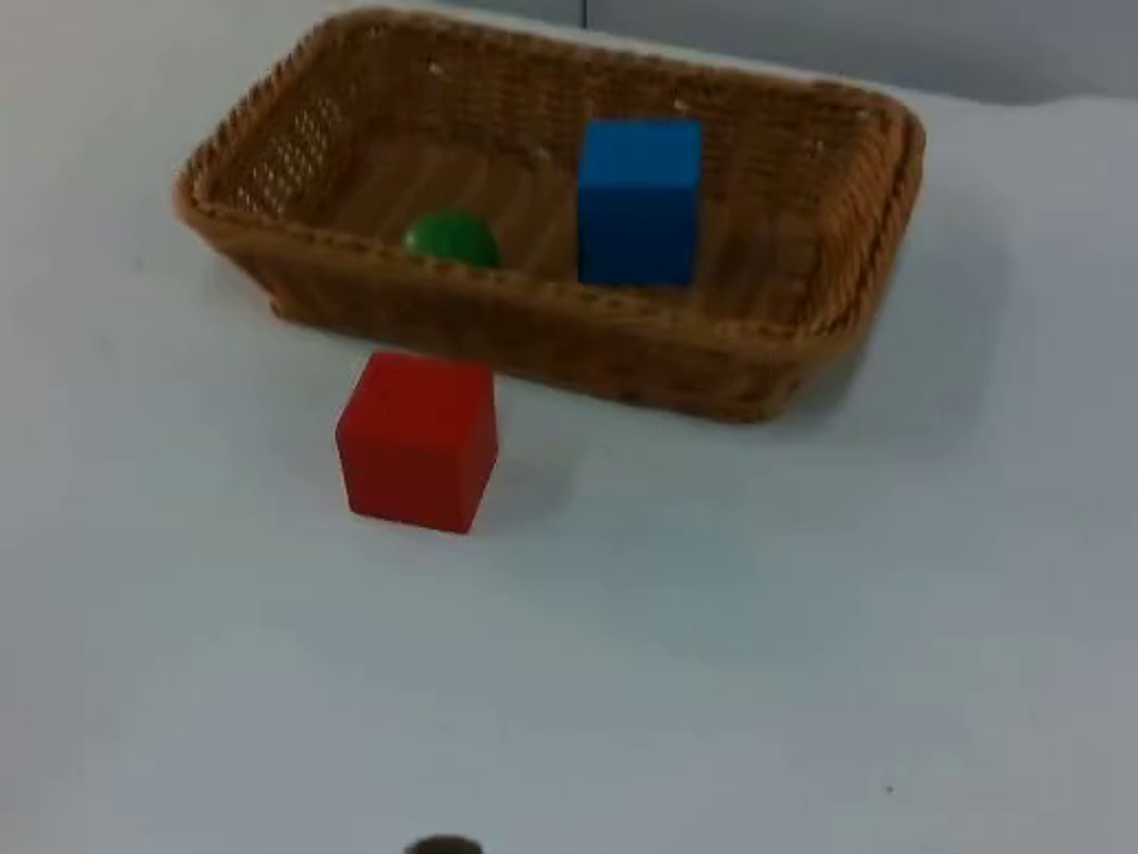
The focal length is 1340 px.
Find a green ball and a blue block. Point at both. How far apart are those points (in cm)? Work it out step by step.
Green ball: pixel (444, 232), depth ≈ 56.4 cm
Blue block: pixel (640, 166), depth ≈ 56.0 cm
Gap in the image plane ≈ 8.6 cm
Depth gap = 56.4 - 56.0 = 0.4 cm
Straight-line distance = √(gap in the image plane² + depth gap²) = √(8.6² + 0.4²) = 8.6 cm
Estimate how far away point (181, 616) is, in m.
0.504
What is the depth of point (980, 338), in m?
0.583
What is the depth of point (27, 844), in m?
0.445
